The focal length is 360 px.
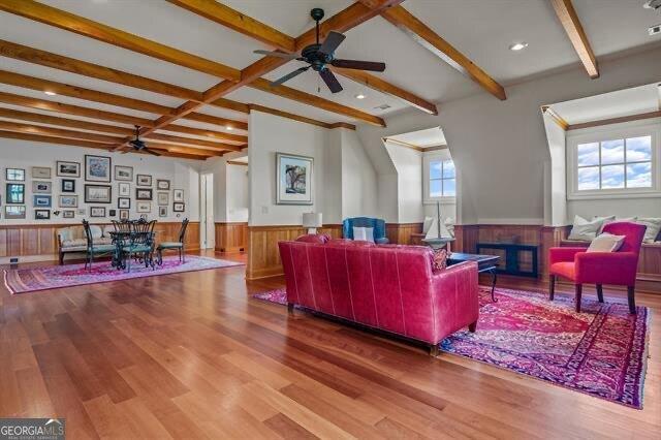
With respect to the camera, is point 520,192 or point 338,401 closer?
point 338,401

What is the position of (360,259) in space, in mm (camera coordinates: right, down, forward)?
(250, 327, 2936)

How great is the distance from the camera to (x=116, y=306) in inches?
162

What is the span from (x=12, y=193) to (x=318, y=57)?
840cm

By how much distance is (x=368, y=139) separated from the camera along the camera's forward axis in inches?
281

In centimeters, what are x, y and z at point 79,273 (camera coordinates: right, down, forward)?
(-455, 96, 647)

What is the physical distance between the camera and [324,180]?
277 inches

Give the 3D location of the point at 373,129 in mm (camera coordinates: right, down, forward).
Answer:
(831, -1753, 6934)

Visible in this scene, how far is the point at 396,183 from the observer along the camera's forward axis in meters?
7.32

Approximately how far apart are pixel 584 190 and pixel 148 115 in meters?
7.64

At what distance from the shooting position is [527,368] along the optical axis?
7.83 ft

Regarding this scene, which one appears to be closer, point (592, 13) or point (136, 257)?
point (592, 13)

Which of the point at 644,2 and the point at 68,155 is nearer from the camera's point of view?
the point at 644,2

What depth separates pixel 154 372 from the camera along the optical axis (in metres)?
2.37

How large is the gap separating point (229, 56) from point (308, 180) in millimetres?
2943

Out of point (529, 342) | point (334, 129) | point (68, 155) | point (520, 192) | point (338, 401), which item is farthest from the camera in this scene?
point (68, 155)

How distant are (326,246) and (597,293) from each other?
3.43 m

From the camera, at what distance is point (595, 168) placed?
579 cm

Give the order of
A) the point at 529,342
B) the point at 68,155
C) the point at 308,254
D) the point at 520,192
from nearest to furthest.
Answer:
1. the point at 529,342
2. the point at 308,254
3. the point at 520,192
4. the point at 68,155

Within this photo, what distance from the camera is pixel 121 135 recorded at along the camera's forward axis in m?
7.79

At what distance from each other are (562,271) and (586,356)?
1.69 meters

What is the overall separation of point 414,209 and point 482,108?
280 centimetres

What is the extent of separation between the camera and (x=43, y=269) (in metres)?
7.03
